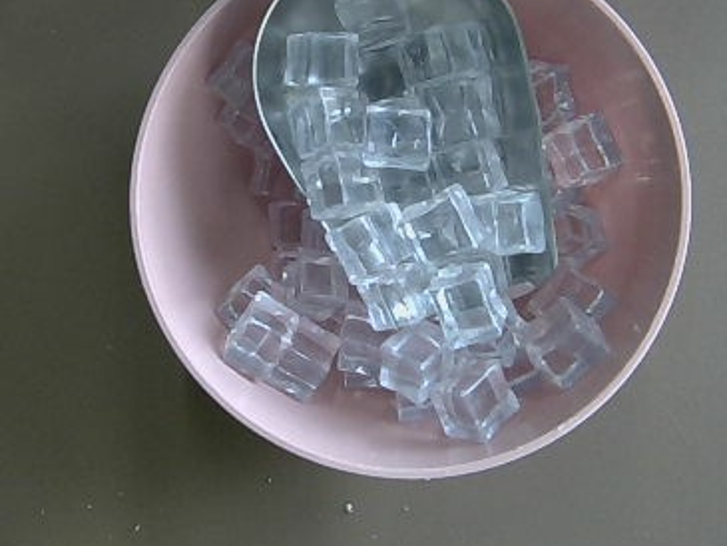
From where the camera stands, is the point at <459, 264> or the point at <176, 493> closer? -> The point at <459, 264>.
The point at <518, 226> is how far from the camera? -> 33.5 cm.
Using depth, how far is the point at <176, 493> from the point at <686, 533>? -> 22.5 cm.
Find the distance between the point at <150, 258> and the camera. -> 33.5 cm.
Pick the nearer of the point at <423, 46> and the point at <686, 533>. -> The point at <423, 46>.
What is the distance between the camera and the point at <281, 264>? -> 39.3 cm.
